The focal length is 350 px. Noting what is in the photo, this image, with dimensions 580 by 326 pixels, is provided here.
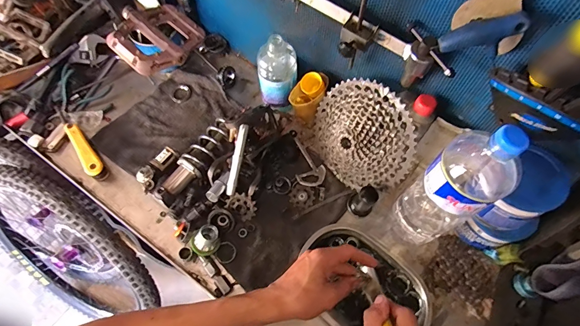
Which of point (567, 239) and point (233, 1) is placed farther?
point (233, 1)

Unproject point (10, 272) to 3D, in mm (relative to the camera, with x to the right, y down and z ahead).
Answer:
(-1126, 441, 1391)

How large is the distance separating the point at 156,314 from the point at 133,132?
41.2 centimetres

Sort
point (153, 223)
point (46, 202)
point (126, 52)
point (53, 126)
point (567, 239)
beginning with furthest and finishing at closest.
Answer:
point (46, 202) → point (53, 126) → point (153, 223) → point (567, 239) → point (126, 52)

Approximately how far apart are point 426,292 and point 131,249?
74.0cm

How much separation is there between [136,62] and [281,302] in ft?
1.131

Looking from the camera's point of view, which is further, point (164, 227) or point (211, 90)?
point (211, 90)

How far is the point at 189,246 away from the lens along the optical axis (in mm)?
574

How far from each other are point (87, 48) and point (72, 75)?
0.070m

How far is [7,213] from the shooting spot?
119.7 cm

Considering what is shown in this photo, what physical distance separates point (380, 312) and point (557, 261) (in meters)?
0.327

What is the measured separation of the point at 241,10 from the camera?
0.668 meters

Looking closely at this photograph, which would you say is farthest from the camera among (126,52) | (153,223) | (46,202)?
(46,202)

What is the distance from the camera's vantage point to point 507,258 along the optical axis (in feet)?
1.945

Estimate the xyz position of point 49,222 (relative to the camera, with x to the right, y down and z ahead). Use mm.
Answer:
(-828, 207, 1193)

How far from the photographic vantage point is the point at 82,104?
0.719 meters

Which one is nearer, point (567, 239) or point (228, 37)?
point (567, 239)

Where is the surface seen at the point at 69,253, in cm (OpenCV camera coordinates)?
(-70.1, 28.8, 110.1)

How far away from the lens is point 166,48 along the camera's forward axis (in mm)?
450

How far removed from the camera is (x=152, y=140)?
0.689 meters

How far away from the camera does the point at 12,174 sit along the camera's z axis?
0.897 m

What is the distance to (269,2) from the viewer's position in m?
0.589

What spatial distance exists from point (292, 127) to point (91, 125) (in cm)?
40.7
